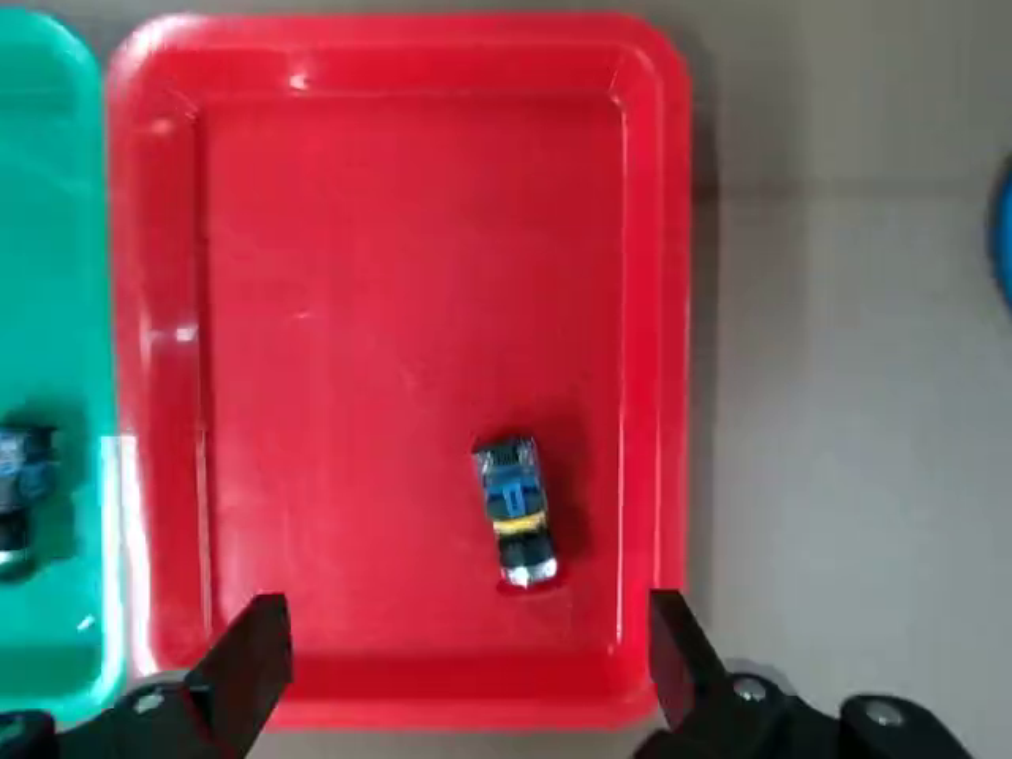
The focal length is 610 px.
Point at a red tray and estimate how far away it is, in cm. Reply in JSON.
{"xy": [419, 364], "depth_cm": 30.8}
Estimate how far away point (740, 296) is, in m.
0.31
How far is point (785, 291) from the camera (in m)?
0.31
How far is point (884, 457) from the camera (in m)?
0.31
